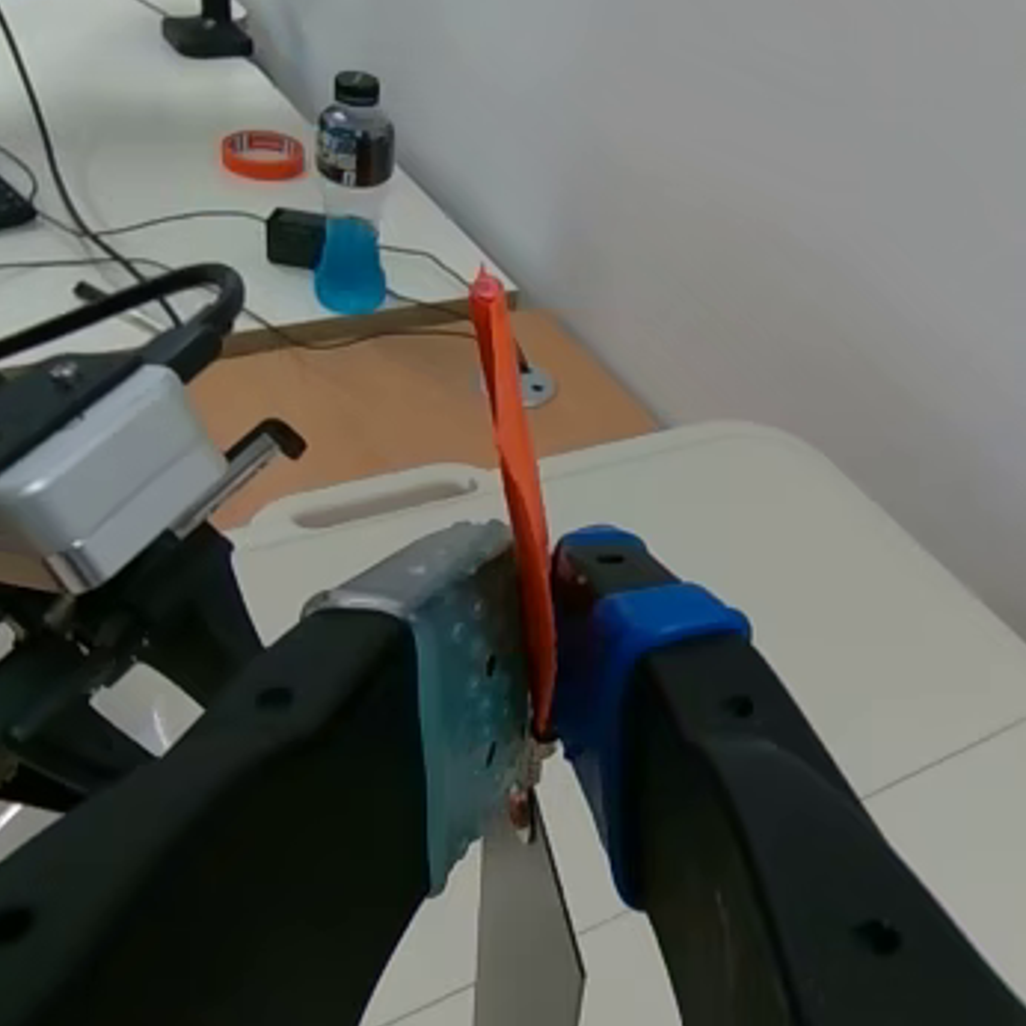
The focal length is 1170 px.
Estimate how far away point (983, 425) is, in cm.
77.9
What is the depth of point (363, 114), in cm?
100.6
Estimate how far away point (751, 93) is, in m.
0.875
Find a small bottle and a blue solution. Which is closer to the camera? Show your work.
Small bottle: pixel (354, 128), depth: about 100.4 cm
Blue solution: pixel (348, 283), depth: about 112.1 cm
Depths: 100.4 < 112.1
Closer: small bottle
